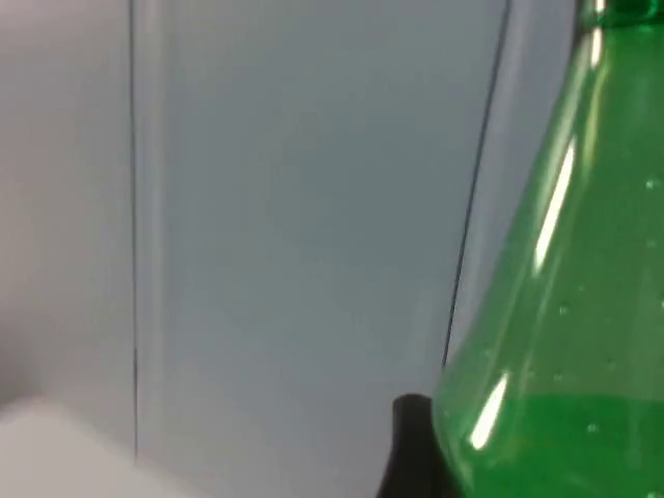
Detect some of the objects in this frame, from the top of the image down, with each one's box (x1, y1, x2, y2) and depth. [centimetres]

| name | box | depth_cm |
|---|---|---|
| gray cabinet | [136, 0, 505, 498] | 58.8 |
| gray cabinet | [0, 0, 134, 444] | 86.0 |
| gray cabinet | [448, 0, 577, 359] | 45.6 |

